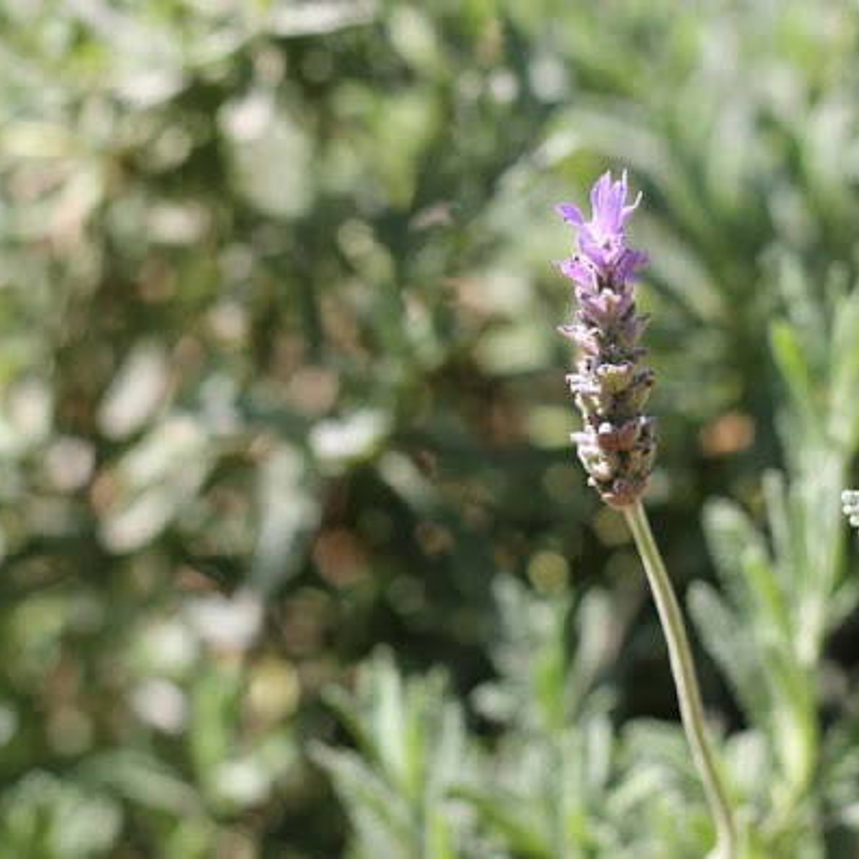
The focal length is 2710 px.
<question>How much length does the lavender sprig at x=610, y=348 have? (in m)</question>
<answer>About 0.043 meters</answer>
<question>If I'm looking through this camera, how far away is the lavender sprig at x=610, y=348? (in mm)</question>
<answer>About 353 millimeters</answer>
